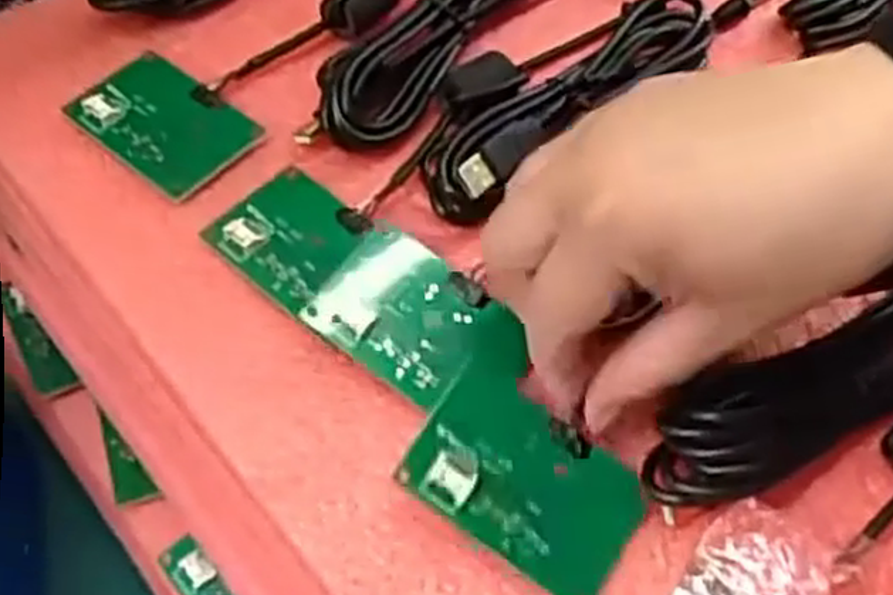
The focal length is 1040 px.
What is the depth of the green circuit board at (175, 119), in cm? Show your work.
Endpoints: (101, 80), (226, 170)
Physical span ~ 6.0 cm
Apparent span = sqrt((226 - 101)**2 + (170 - 80)**2) = 154 px
Distance from the camera = focal length * physical span / apparent span = 1040 * 6.0 / 154 = 40.5 cm
